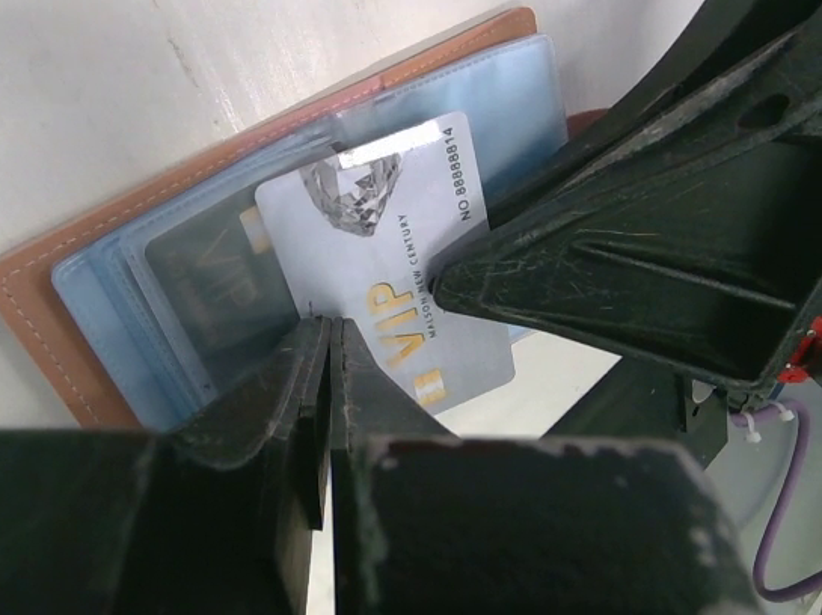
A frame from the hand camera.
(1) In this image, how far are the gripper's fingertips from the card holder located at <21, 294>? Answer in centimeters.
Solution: 7.0 centimeters
